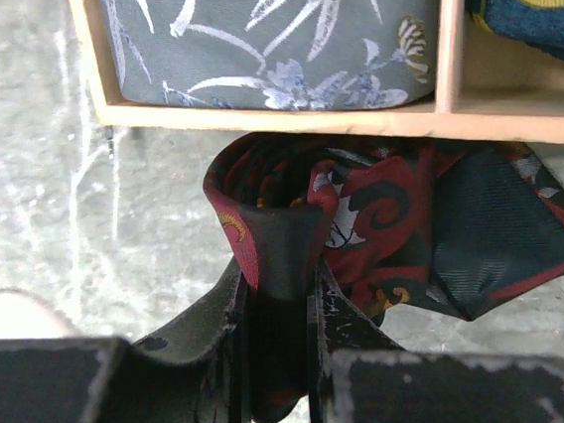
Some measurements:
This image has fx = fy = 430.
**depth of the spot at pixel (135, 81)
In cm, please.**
12.7 cm.

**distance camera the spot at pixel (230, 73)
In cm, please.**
11.0 cm.

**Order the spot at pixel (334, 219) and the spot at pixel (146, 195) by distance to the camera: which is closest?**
The spot at pixel (334, 219).

